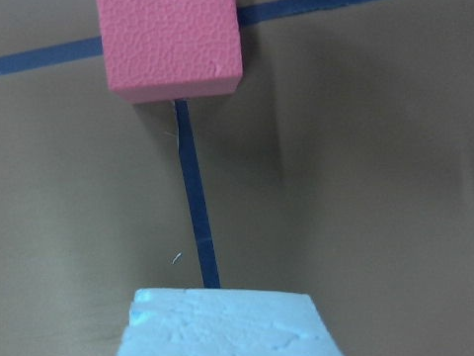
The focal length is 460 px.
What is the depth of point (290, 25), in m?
0.249
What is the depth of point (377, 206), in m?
0.265
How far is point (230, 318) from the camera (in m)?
0.135
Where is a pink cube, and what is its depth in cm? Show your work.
Location: (168, 44)
Edge pixels: (103, 51), (240, 37)
Apparent size = √((240 − 103)² + (51 − 37)²) = 138 px
Actual size ≈ 5.8 cm
Depth = focal length × actual size / apparent size = 460 × 5.8 / 138 = 19.3 cm
